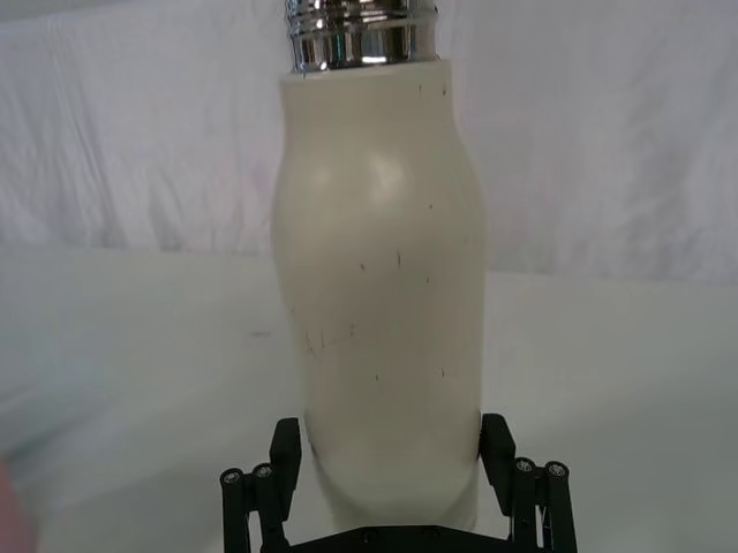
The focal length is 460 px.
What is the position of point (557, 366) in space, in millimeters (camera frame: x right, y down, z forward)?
(135, 61, 331)

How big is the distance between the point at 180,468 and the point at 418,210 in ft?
0.783

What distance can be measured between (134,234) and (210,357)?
41.7 cm

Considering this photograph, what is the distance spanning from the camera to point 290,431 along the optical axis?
16.3 cm

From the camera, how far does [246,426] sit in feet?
0.987

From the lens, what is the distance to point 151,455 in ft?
0.926

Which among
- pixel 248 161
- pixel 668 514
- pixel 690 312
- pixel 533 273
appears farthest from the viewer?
pixel 248 161

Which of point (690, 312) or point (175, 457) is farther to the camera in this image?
point (690, 312)

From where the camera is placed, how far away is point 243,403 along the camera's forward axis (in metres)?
0.323

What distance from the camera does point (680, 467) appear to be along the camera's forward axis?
0.789 ft

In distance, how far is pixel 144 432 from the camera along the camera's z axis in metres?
0.304

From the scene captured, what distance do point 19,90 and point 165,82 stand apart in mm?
262

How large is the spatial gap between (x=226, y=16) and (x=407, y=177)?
0.520m

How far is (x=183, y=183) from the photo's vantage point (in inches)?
24.84

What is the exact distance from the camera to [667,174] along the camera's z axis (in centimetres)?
44.2

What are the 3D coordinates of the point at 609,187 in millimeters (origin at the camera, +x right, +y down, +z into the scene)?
(242, -99, 462)

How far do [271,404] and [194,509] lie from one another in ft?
0.289

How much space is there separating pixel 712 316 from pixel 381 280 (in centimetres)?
38.0

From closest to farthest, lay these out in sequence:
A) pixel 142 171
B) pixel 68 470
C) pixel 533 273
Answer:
1. pixel 68 470
2. pixel 533 273
3. pixel 142 171

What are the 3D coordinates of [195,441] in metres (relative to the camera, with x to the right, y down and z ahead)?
(-0.114, 0.102, 0.291)

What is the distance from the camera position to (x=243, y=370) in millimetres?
362

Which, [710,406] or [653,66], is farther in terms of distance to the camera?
[653,66]

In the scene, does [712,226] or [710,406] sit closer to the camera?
[710,406]
